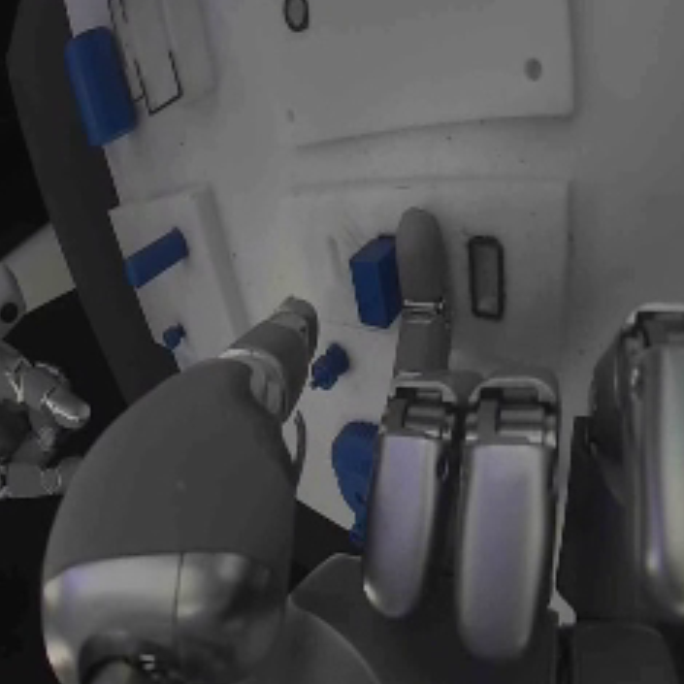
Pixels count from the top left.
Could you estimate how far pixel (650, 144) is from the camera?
8.2cm
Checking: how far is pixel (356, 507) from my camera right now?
22.5cm
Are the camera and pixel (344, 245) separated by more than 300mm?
No
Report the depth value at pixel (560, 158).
10.0cm
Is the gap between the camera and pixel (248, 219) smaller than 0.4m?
Yes
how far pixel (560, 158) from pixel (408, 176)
5.3cm
